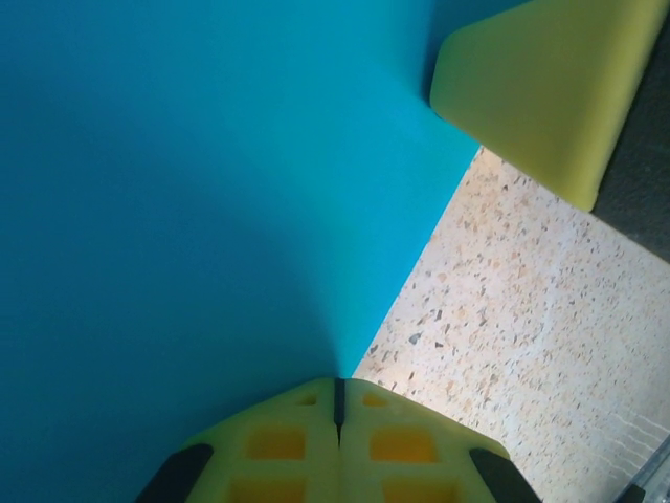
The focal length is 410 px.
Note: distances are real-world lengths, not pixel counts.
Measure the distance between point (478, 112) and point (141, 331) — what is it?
70 millimetres

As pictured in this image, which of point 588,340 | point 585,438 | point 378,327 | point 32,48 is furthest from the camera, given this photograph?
point 585,438

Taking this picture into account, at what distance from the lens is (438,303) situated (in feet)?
0.363

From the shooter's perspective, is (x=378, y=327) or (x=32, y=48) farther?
(x=378, y=327)

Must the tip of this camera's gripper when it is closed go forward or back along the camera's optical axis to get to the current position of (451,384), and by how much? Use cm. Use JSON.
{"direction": "forward", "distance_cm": 3.4}

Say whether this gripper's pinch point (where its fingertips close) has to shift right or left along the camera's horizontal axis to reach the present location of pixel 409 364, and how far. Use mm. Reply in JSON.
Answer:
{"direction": "right", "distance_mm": 19}

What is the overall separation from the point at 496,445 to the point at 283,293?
0.148ft

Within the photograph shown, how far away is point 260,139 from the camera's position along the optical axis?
68 millimetres

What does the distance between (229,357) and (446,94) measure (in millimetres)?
67

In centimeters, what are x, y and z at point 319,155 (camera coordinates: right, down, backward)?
(-0.3, -1.8, -7.5)

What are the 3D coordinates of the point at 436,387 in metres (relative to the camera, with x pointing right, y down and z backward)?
(0.030, 0.041, -0.122)

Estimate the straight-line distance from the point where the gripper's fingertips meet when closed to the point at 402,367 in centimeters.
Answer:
2.3

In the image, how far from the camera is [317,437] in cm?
6.6

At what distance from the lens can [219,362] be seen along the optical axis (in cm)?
7.6

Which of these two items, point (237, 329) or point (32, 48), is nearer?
point (32, 48)

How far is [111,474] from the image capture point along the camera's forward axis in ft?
0.229

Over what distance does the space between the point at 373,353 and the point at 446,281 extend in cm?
2.9

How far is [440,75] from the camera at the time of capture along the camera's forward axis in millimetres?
82

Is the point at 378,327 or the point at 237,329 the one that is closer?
the point at 237,329

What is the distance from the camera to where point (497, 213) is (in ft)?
0.380

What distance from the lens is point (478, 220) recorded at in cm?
11.1

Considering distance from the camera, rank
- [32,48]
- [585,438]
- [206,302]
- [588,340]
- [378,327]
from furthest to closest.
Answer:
1. [585,438]
2. [588,340]
3. [378,327]
4. [206,302]
5. [32,48]

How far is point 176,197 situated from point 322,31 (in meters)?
0.037

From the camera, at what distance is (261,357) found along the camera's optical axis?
8.1cm

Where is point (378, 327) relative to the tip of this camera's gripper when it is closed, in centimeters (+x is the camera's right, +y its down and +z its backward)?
(0.9, -1.6, -0.5)

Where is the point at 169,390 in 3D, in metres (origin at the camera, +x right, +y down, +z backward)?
(-0.029, 0.025, -0.071)
